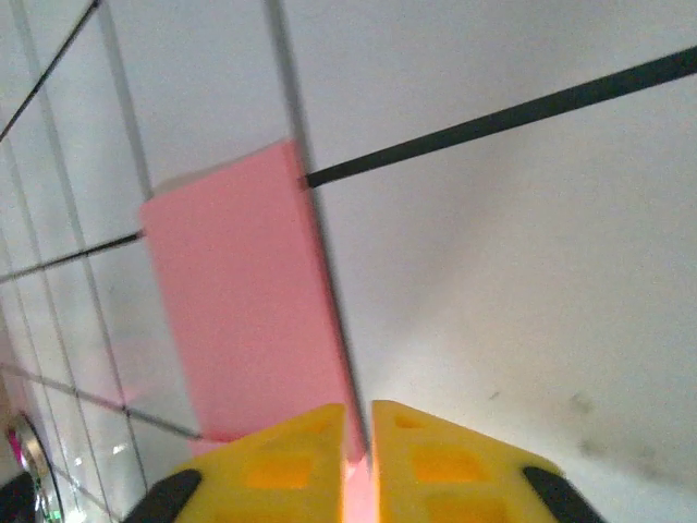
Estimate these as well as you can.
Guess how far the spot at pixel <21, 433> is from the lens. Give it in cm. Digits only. 47.3
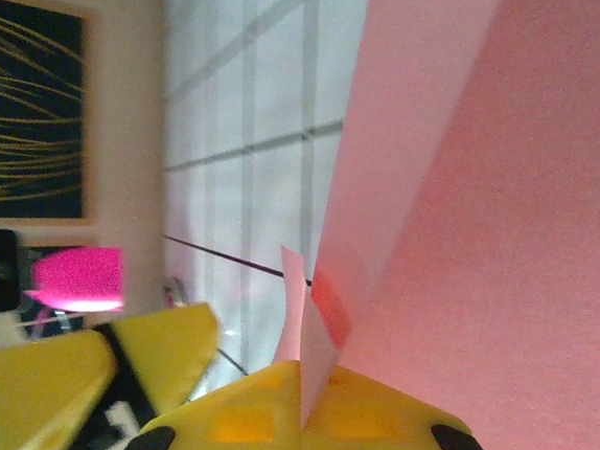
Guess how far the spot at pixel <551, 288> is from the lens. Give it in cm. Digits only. 14.6
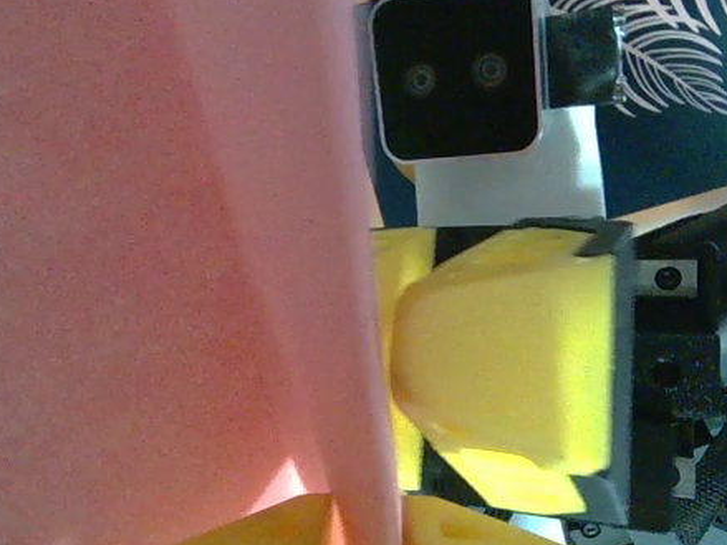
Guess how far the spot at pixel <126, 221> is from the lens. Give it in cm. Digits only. 12.8
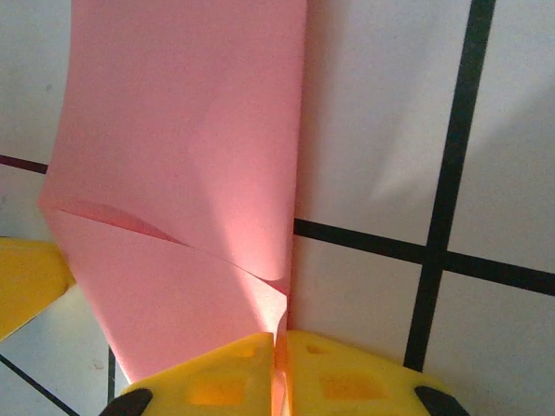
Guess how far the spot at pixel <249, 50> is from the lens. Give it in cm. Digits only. 9.1
